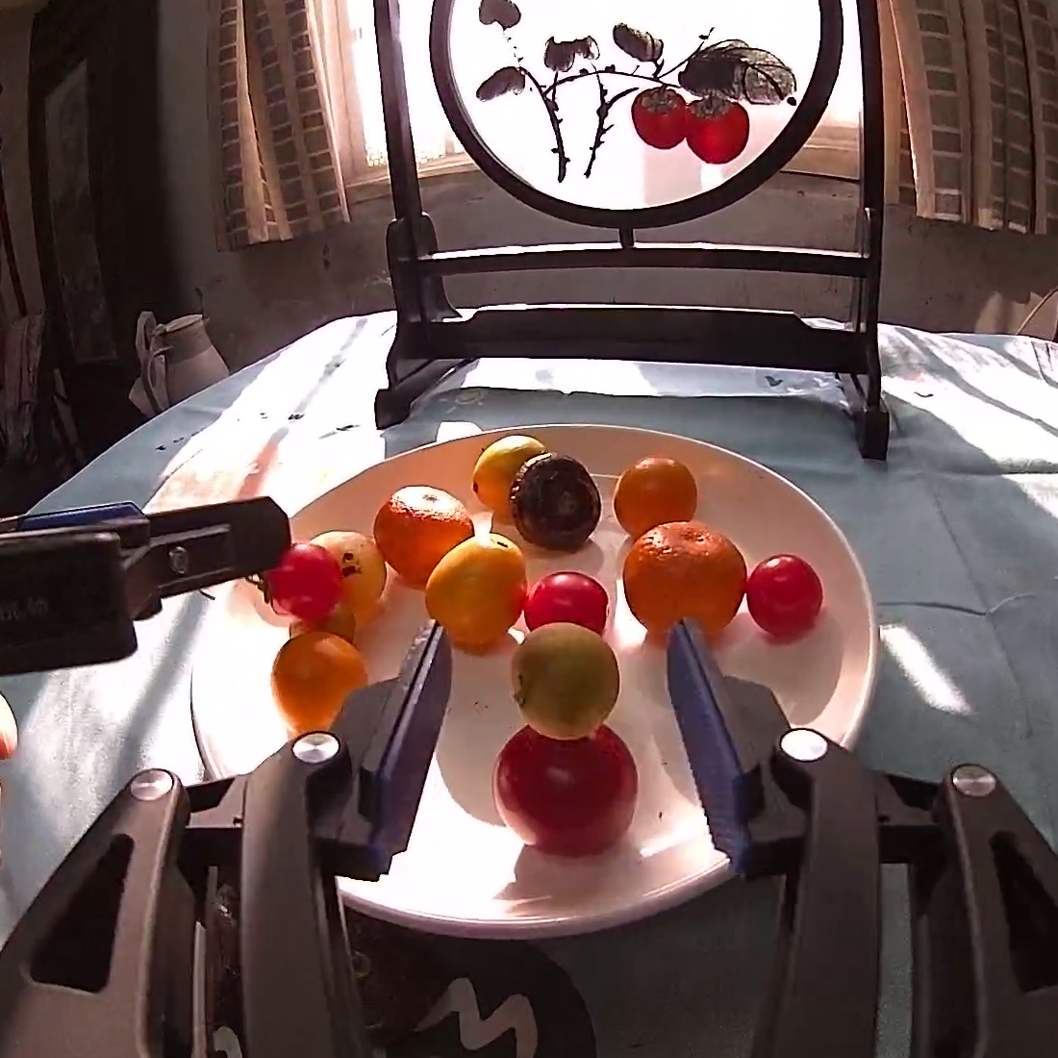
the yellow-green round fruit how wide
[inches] 1.0
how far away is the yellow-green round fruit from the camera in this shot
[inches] 5.0
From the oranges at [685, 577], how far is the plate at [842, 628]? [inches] 2.3
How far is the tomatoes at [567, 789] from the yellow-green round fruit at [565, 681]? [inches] 1.2
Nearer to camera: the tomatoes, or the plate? tomatoes
